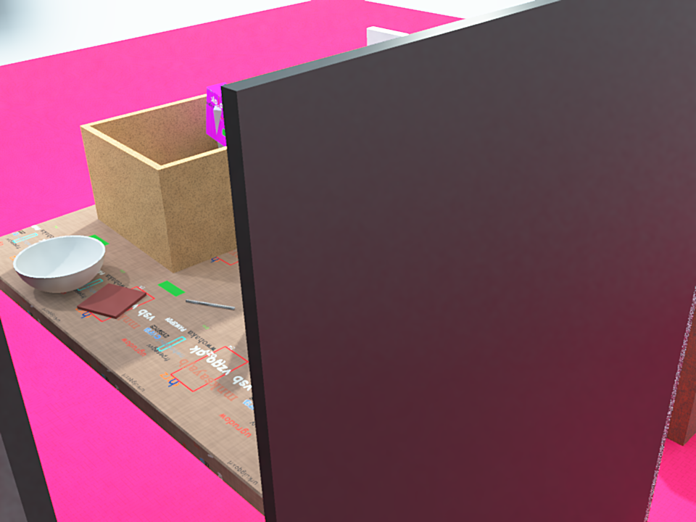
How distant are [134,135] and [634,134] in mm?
810

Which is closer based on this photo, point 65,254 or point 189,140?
point 65,254

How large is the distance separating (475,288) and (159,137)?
73.5 cm

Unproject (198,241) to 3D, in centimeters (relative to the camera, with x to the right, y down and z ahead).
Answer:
(-23.0, -3.0, 123.3)

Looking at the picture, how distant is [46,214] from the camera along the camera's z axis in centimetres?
334.1

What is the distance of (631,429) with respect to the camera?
4.765ft

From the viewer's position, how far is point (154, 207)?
119.4 cm

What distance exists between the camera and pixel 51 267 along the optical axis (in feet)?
4.027

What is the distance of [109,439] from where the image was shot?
2112 mm

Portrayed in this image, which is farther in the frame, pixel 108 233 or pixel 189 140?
pixel 189 140

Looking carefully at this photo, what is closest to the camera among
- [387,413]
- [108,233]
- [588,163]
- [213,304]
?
[387,413]

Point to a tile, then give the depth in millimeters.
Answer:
(112, 301), 1147 millimeters

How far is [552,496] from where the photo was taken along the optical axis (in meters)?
1.289

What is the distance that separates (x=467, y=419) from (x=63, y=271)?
654 mm

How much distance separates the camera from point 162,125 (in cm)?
140.2

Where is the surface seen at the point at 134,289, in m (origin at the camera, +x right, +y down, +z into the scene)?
(-0.313, 0.042, 1.174)

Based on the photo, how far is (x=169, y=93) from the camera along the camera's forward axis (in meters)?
4.785

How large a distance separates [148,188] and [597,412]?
792 mm
